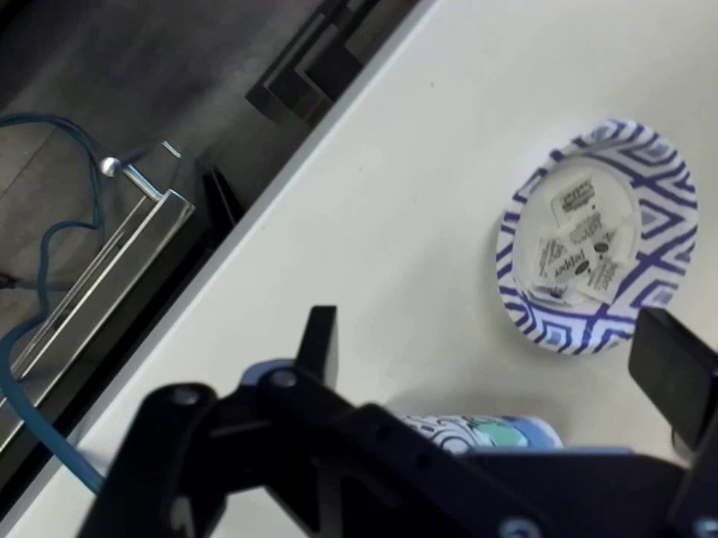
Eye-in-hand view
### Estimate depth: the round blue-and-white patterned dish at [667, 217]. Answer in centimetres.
35.3

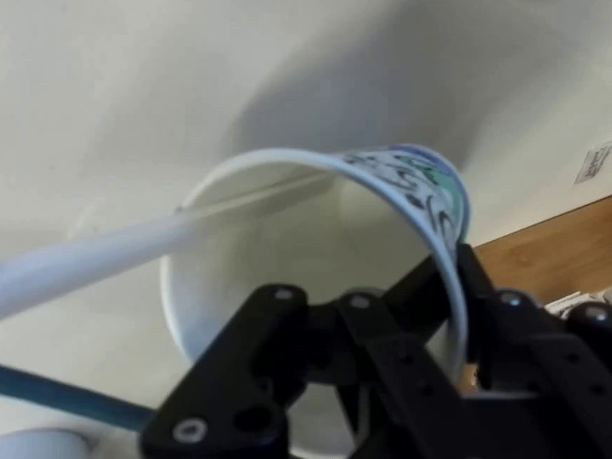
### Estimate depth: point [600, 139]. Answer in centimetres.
30.9

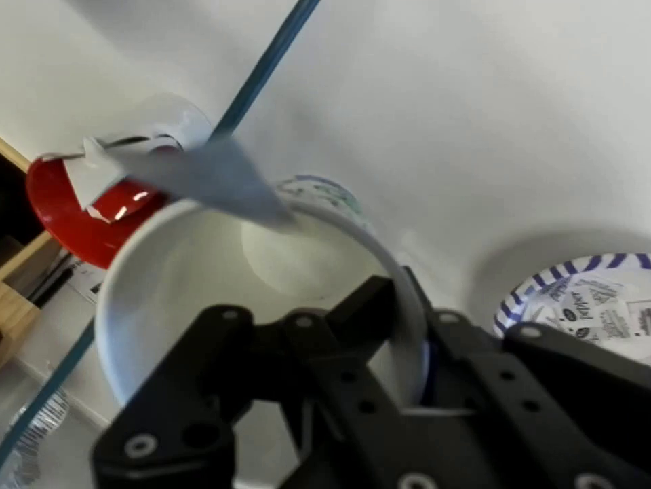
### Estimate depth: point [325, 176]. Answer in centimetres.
35.5

